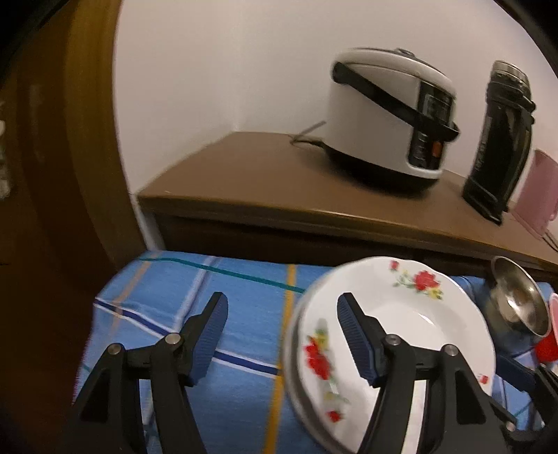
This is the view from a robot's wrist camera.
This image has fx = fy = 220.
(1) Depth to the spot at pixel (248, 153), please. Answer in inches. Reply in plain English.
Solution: Seen from the camera, the spot at pixel (248, 153) lies at a depth of 14.2 in.
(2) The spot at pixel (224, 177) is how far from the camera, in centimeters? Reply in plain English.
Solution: Along the camera's viewing axis, the spot at pixel (224, 177) is 26.8 cm out.
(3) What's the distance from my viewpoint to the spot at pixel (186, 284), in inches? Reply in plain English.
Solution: The depth of the spot at pixel (186, 284) is 7.0 in.
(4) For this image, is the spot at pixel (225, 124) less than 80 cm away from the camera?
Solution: Yes
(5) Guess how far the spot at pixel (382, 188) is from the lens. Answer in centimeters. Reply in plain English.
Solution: The spot at pixel (382, 188) has a depth from the camera of 28.0 cm.
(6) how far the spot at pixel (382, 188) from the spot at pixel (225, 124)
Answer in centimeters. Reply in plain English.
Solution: The spot at pixel (382, 188) and the spot at pixel (225, 124) sit about 40.0 cm from each other.
